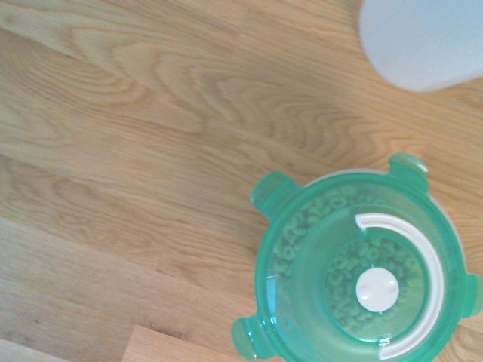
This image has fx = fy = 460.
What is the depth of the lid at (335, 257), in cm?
32.8
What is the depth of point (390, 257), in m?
0.308
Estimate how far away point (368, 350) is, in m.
0.308
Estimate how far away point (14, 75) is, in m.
0.394
